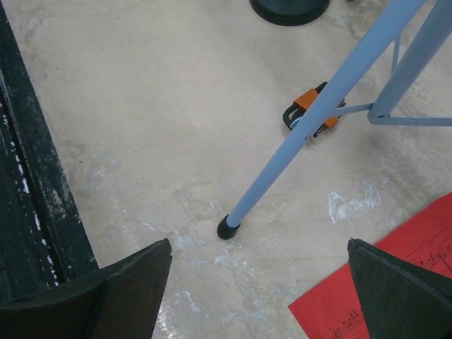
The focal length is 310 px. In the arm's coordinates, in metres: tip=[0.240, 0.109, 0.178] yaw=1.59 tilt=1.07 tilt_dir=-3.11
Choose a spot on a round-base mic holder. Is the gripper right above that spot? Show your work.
Round-base mic holder: at (286, 17)
Going straight down, the gripper lands at: (264, 264)
Gap right in the picture ≈ 0.033 m
Gap up in the picture ≈ 0.298 m
Picture right, in the arm's axes = (cos(yaw), sin(yaw)) = (cos(1.59), sin(1.59)) = (-0.019, 1.000)
Picture up, in the arm's axes = (-sin(yaw), cos(yaw)) = (-1.000, -0.019)
Move = gap right × picture right + gap up × picture up = 0.033 × (-0.019, 1.000) + 0.298 × (-1.000, -0.019) = (-0.299, 0.027) m
Target = tip + move = (0.240, 0.109) + (-0.299, 0.027) = (-0.059, 0.136) m
Length of the move = √((-0.299)² + 0.027²) = 0.300 m
Lined up (within 0.02 m)? 0.300 ≥ 0.02, so no
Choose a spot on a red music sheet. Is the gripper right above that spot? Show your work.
Red music sheet: at (442, 241)
Going straight down, the gripper lands at: (264, 264)
Gap right in the picture ≈ 0.181 m
Gap up in the picture ≈ 0.019 m
Picture right, in the arm's axes = (cos(yaw), sin(yaw)) = (cos(1.59), sin(1.59)) = (-0.019, 1.000)
Picture up, in the arm's axes = (-sin(yaw), cos(yaw)) = (-1.000, -0.019)
Move = gap right × picture right + gap up × picture up = 0.181 × (-0.019, 1.000) + 0.019 × (-1.000, -0.019) = (-0.022, 0.181) m
Target = tip + move = (0.240, 0.109) + (-0.022, 0.181) = (0.218, 0.290) m
Length of the move = √((-0.022)² + 0.181²) = 0.182 m
Lined up (within 0.02 m)? 0.182 ≥ 0.02, so no
